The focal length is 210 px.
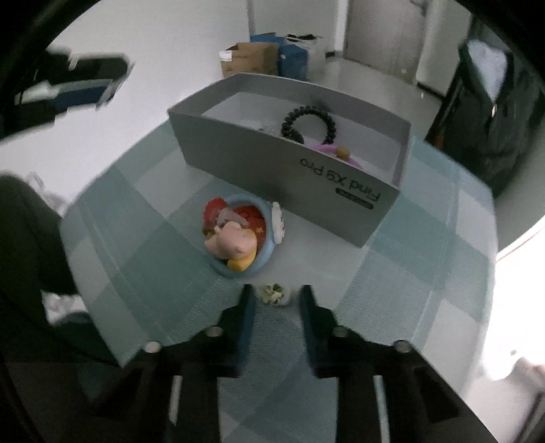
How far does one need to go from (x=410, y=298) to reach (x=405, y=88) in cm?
214.2

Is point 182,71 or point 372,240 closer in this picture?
point 372,240

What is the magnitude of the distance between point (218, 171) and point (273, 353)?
0.474ft

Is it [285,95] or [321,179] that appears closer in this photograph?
[321,179]

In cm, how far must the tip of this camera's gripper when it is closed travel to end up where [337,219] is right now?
6.1

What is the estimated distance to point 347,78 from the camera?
127.5 cm

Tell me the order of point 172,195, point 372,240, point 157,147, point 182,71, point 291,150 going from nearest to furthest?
point 291,150, point 372,240, point 172,195, point 157,147, point 182,71

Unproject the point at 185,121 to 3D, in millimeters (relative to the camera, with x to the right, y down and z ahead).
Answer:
(-72, -89, 134)

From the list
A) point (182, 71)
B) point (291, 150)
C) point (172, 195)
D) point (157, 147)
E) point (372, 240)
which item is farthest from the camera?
point (182, 71)

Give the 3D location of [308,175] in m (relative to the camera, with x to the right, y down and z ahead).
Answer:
(0.017, -0.035, 0.118)

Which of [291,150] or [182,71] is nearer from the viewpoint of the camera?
[291,150]

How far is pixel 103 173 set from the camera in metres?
0.190

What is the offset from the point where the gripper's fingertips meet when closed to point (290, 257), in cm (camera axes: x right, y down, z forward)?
(0.7, -2.2, 1.2)

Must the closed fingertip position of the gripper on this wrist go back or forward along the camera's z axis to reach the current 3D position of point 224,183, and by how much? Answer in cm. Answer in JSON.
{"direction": "forward", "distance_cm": 4.5}

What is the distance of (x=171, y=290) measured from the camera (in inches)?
5.06

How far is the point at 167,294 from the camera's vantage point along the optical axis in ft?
0.417

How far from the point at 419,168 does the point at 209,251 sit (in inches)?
8.97

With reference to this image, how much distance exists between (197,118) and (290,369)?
0.176 metres

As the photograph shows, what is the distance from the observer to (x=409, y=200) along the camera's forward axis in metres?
0.166

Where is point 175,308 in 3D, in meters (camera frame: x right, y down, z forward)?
(-0.068, 0.048, 0.123)

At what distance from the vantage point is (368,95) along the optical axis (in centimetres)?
112.6

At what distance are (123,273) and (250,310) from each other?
0.372ft

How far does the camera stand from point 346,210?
12.3cm

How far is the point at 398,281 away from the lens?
130 millimetres

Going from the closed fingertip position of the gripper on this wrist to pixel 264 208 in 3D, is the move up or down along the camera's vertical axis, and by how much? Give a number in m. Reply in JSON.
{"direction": "up", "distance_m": 0.055}

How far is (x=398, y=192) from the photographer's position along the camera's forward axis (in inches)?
3.57

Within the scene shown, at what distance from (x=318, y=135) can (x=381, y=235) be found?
116mm
